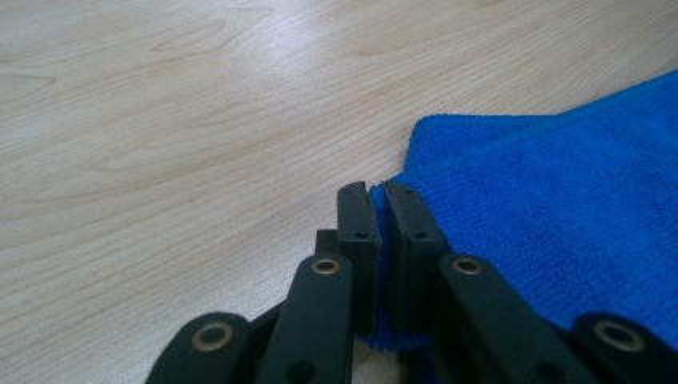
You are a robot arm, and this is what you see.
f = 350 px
A string stretched from the spot at pixel x=390, y=336 to the spot at pixel x=600, y=285 would measure 6.0 centimeters.
Along the camera's viewing axis, the spot at pixel x=453, y=285 is 6.3 centimeters out.
Checking the spot at pixel x=390, y=336 against the spot at pixel x=224, y=87, the one with less depth is the spot at pixel x=390, y=336.
Taking depth into account, the spot at pixel x=453, y=285 and the spot at pixel x=218, y=44 are 14.7 centimeters apart.
The depth of the spot at pixel x=587, y=32 is 20.1 centimeters.
In this image, the depth of the spot at pixel x=109, y=287 is roughly 9.9 centimeters.
Depth-wise, the spot at pixel x=218, y=44 exceeds the spot at pixel x=600, y=285 by 6.3 centimeters.
The straight-line distance between the spot at pixel x=587, y=32 and the spot at pixel x=109, y=287 is 26.3 centimeters.
